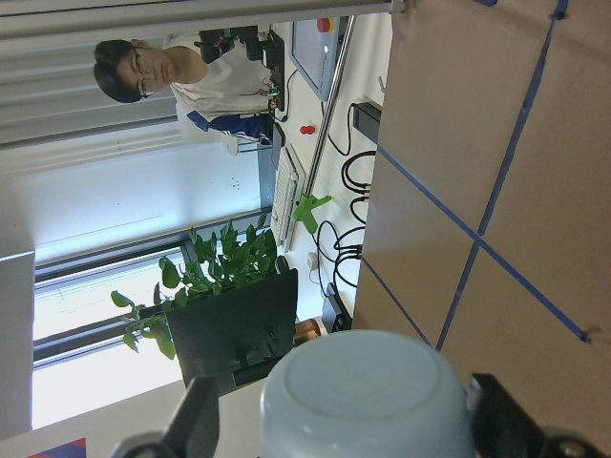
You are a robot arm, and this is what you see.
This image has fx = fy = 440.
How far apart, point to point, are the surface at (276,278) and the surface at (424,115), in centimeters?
Around 58.3 centimeters
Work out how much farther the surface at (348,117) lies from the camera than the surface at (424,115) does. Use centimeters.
Around 32.1 centimeters
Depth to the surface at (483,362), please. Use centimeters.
Around 59.2 centimeters
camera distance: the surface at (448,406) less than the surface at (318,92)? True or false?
True
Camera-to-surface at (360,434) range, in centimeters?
Around 10.8 centimeters
